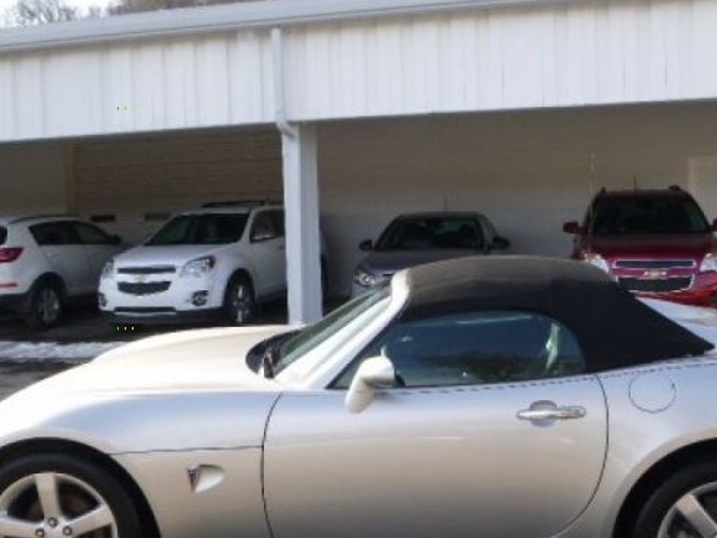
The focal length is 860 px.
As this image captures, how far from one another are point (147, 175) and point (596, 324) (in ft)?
45.7

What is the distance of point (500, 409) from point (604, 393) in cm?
40

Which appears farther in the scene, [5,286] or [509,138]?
[509,138]

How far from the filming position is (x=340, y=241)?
48.7ft

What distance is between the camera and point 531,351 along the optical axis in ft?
11.1

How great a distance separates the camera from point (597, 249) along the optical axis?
880 centimetres

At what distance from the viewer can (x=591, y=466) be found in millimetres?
3139

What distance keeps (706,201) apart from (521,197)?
2883 millimetres

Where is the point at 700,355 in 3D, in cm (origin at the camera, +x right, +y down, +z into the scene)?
(135, 34, 334)

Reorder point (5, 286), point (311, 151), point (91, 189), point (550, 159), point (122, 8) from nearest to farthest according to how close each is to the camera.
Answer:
1. point (311, 151)
2. point (5, 286)
3. point (550, 159)
4. point (91, 189)
5. point (122, 8)

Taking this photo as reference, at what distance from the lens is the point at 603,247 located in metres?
8.81

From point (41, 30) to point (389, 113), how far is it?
4117 millimetres

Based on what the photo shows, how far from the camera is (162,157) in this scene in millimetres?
16193

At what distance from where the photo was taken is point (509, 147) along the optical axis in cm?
1392

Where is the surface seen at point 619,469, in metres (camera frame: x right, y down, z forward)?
(0.96, 0.74, 3.13)

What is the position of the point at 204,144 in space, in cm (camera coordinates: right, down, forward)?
(-279, -227, 1586)

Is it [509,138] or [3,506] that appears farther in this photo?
[509,138]

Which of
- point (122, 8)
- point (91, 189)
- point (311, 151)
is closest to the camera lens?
point (311, 151)

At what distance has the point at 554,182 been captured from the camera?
13.8m

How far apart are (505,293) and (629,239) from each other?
6.04m

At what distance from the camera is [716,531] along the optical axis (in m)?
3.13

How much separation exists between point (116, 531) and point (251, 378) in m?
0.77

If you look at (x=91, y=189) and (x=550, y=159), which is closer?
(x=550, y=159)
